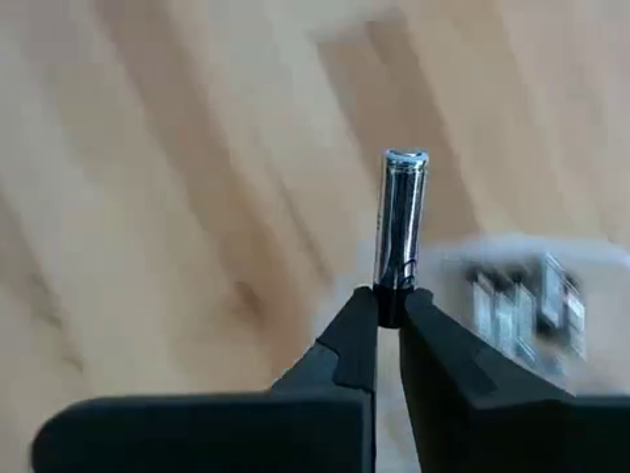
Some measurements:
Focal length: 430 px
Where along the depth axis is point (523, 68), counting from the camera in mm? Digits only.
192
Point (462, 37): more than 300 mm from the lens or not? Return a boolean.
false
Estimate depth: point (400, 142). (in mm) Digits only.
200
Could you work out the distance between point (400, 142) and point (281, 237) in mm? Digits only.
73
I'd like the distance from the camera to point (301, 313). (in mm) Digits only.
211
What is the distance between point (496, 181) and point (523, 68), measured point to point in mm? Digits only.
54
